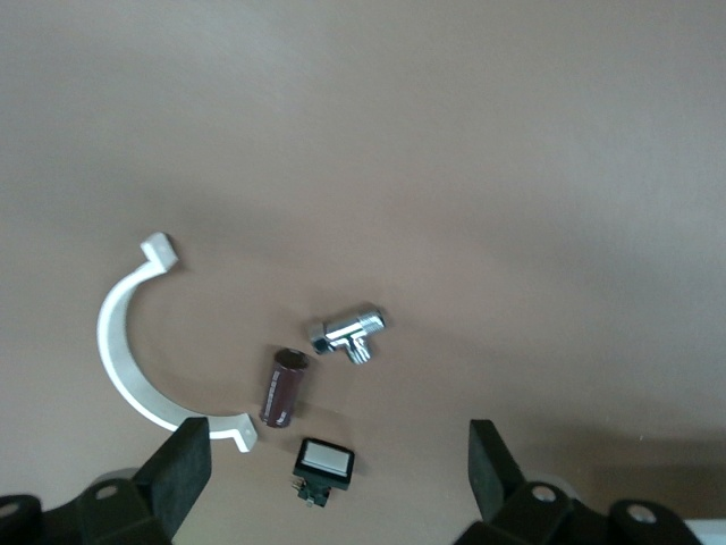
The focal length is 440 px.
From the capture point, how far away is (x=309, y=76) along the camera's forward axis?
30.5cm

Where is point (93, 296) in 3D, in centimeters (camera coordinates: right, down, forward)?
(-23.3, 1.7, 37.2)

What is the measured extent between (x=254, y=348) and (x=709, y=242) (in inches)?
14.25

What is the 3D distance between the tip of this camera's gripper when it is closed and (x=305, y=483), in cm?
27.2

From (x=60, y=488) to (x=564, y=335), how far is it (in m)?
0.509

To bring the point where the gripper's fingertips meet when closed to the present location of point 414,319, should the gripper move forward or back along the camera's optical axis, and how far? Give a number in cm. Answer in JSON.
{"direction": "forward", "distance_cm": 19.2}

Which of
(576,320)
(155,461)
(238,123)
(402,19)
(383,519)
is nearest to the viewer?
(155,461)

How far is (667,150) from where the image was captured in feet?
0.990

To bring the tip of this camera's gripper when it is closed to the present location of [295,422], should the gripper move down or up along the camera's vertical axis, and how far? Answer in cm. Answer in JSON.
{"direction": "down", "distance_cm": 6.9}

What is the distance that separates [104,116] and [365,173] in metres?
0.199

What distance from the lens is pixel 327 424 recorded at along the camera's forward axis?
15.54 inches

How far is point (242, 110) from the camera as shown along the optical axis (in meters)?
0.315

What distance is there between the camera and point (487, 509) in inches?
5.03

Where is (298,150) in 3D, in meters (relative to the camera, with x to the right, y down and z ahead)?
(-0.050, -0.093, 0.321)

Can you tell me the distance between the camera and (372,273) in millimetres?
346

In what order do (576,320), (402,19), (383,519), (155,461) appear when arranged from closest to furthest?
(155,461), (402,19), (576,320), (383,519)

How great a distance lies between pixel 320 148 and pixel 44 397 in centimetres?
35.2

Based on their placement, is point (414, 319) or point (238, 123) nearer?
point (238, 123)

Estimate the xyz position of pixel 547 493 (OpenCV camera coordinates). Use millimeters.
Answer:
(44, 52, 106)

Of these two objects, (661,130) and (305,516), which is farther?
(305,516)

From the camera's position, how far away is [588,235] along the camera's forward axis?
325mm

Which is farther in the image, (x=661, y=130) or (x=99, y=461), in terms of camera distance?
(x=99, y=461)

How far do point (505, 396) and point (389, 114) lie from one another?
0.247m

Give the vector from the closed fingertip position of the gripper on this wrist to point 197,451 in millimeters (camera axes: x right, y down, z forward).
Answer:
(-45, -5, -21)

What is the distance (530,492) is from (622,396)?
31.2 cm

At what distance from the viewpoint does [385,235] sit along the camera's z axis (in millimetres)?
336

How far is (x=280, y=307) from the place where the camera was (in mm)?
362
